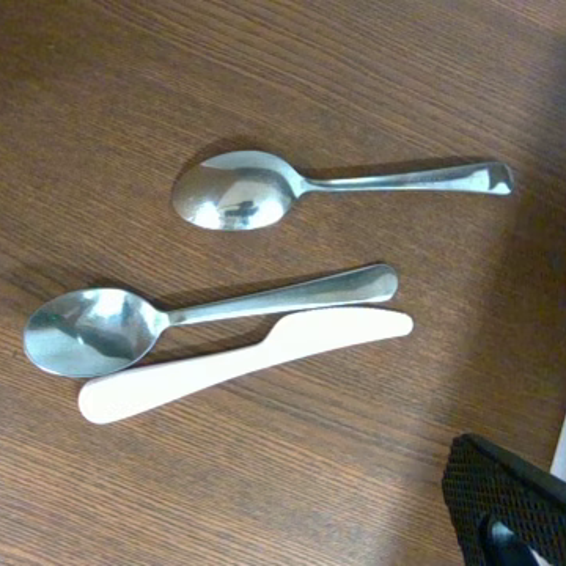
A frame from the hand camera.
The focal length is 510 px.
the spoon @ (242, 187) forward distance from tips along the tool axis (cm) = 19.0
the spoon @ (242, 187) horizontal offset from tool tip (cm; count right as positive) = 1.8
